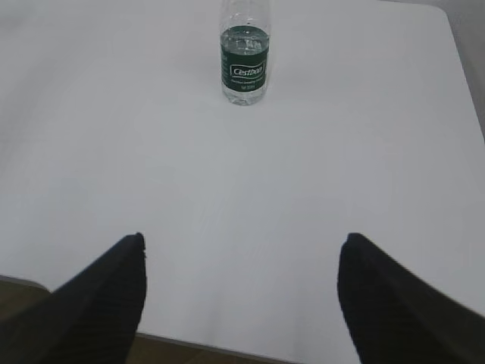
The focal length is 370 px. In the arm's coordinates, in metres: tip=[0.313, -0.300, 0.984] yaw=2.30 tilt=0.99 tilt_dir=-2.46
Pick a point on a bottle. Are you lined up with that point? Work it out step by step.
Bottle: at (245, 18)
Where the gripper would land, going straight down: (219, 344)
Error right in the picture: about 0.022 m
Error up in the picture: about 0.309 m
Picture right, in the arm's axes = (cos(yaw), sin(yaw)) = (cos(2.30), sin(2.30)) = (-0.666, 0.746)
Picture up, in the arm's axes = (-sin(yaw), cos(yaw)) = (-0.746, -0.666)
Move = error right * picture right + error up * picture up = 0.022 * (-0.666, 0.746) + 0.309 * (-0.746, -0.666) = (-0.245, -0.189) m
Goal = tip + move = (0.313, -0.300) + (-0.245, -0.189) = (0.068, -0.489) m
Distance to move = sqrt((-0.245)^2 + (-0.189)^2) = 0.309 m
Lined up (within 0.02 m)? 0.309 >= 0.02, so no
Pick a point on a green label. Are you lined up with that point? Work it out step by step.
Green label: at (243, 71)
Where the gripper would land, going straight down: (219, 344)
Error right in the picture: about 0.024 m
Error up in the picture: about 0.291 m
Picture right, in the arm's axes = (cos(yaw), sin(yaw)) = (cos(2.30), sin(2.30)) = (-0.666, 0.746)
Picture up, in the arm's axes = (-sin(yaw), cos(yaw)) = (-0.746, -0.666)
Move = error right * picture right + error up * picture up = 0.024 * (-0.666, 0.746) + 0.291 * (-0.746, -0.666) = (-0.233, -0.176) m
Goal = tip + move = (0.313, -0.300) + (-0.233, -0.176) = (0.080, -0.476) m
Distance to move = sqrt((-0.233)^2 + (-0.176)^2) = 0.292 m
Lined up (within 0.02 m)? 0.292 >= 0.02, so no
